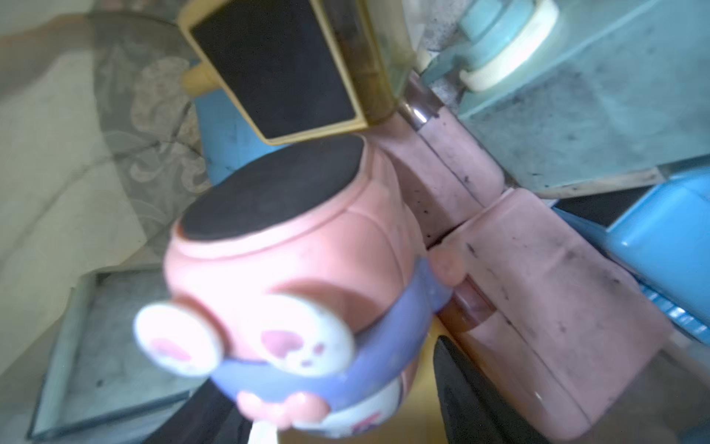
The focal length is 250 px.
Q1. Which of the yellow sharpener @ column 276, row 72 or the round pink sharpener @ column 299, row 269 leaves more empty space between itself and the bottom of the image?
A. the yellow sharpener
B. the round pink sharpener
A1. A

Q2. If this were one lens of a stereo pair, which would show the larger disparity between left and right images: the round pink sharpener @ column 299, row 269 or the yellow sharpener @ column 276, row 72?
A. the round pink sharpener
B. the yellow sharpener
A2. A

